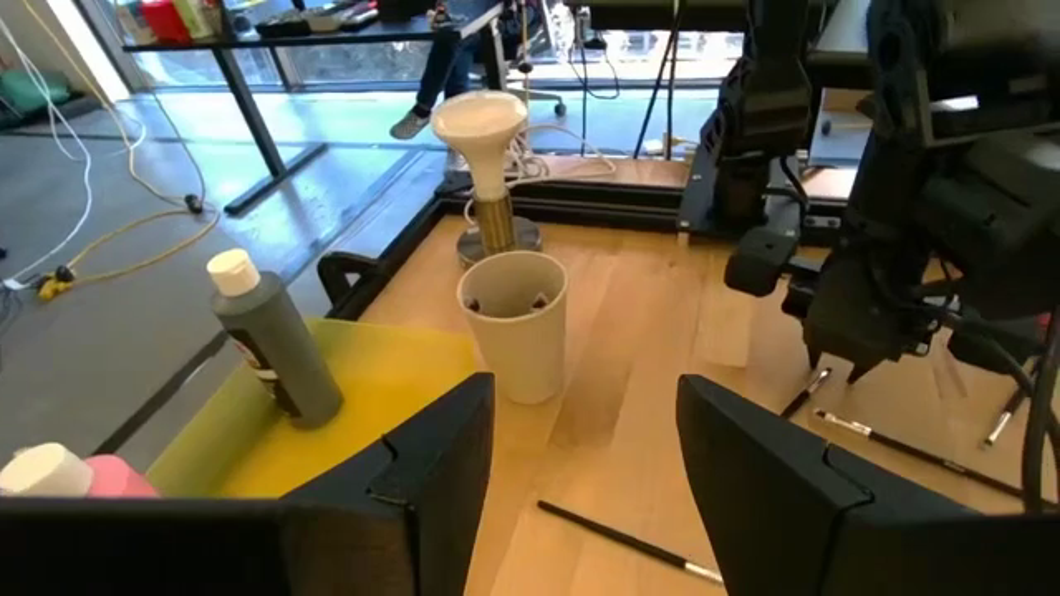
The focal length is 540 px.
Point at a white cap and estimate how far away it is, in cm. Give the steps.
Pixel: (234, 272)
Edges: (222, 252), (244, 292)
Size in pixels = sqrt((244 - 222)**2 + (292 - 252)**2) = 46 px
Real size ~ 3.2 cm
Distance = focal length * real size / size in pixels = 540 * 3.2 / 46 = 37.6 cm
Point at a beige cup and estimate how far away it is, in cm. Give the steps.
Pixel: (514, 287)
Edges: (512, 252), (512, 399)
Size in pixels = 399 - 252 = 147 px
Real size ~ 12.1 cm
Distance = focal length * real size / size in pixels = 540 * 12.1 / 147 = 44.4 cm
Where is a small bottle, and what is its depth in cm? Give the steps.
Pixel: (255, 312)
Edges: (245, 356), (300, 319)
Size in pixels = sqrt((300 - 245)**2 + (356 - 319)**2) = 66 px
Real size ~ 4.6 cm
Distance = focal length * real size / size in pixels = 540 * 4.6 / 66 = 37.6 cm
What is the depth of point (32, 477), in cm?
24.3
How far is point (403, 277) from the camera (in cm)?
60.9
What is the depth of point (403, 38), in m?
1.72
